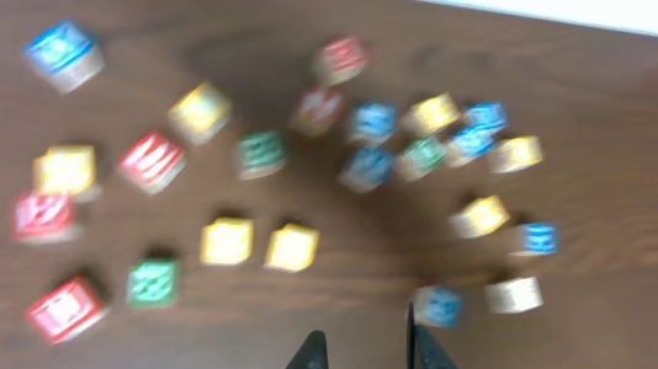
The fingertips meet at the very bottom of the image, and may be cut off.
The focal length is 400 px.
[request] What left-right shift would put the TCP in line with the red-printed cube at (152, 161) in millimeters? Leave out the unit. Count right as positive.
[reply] -169
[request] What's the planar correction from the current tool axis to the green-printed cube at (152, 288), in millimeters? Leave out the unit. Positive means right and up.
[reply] (-158, -101)
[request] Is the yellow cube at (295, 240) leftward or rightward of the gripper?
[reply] left
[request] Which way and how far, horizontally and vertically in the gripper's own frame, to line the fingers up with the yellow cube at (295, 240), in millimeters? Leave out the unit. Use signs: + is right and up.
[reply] (-57, -87)
